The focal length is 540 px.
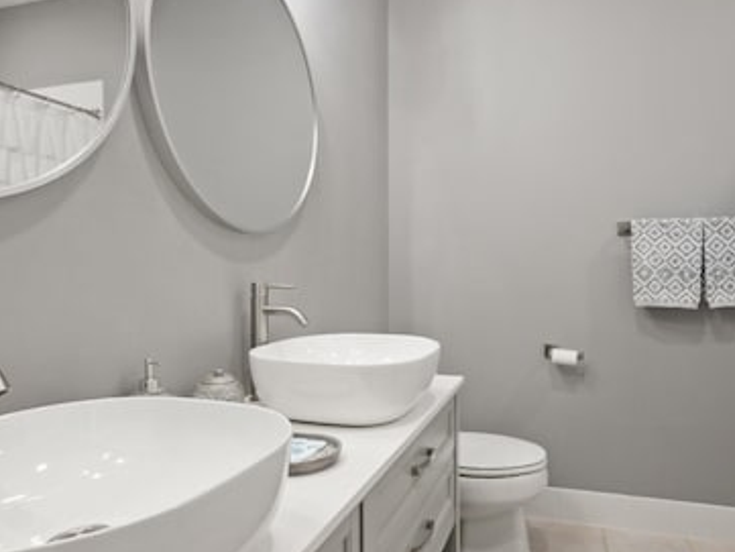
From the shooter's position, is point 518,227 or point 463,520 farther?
point 518,227

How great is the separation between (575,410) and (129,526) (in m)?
2.12

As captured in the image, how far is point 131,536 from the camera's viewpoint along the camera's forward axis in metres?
0.39

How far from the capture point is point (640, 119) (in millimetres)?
2088

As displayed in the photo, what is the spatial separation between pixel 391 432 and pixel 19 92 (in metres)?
0.83

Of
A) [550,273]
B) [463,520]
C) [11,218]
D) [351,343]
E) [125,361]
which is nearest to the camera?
[11,218]

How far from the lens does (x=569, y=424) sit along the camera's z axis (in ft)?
7.22

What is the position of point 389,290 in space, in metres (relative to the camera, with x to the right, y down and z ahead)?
(0.12, 0.07, 2.50)

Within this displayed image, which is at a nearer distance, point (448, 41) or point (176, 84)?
point (176, 84)

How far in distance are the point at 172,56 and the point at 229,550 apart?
98cm

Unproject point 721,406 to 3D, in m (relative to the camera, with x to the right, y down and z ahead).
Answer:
(1.40, 0.51, 1.97)

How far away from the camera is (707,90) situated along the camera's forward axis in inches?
78.4

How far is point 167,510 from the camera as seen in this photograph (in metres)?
0.41

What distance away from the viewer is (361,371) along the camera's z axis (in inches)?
39.9

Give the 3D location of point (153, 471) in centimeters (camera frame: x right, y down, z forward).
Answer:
(-28, 26, 75)

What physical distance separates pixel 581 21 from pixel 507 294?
1188mm

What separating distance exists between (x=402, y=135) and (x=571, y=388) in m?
1.35

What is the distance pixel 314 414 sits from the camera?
1.08 m

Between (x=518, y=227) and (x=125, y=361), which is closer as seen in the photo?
(x=125, y=361)

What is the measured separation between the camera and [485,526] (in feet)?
6.13

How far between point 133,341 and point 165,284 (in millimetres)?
137

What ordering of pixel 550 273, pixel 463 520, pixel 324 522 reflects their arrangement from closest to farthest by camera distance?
pixel 324 522, pixel 463 520, pixel 550 273

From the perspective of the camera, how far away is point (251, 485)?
1.62 feet
